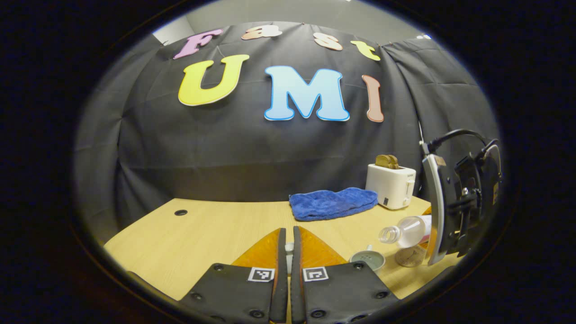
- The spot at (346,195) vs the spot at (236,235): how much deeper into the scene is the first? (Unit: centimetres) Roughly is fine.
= 24
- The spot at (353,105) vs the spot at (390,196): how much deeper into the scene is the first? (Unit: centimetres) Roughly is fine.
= 16
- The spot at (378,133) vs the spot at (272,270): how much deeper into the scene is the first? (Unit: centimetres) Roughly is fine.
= 62
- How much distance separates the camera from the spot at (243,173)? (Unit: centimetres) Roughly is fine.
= 61
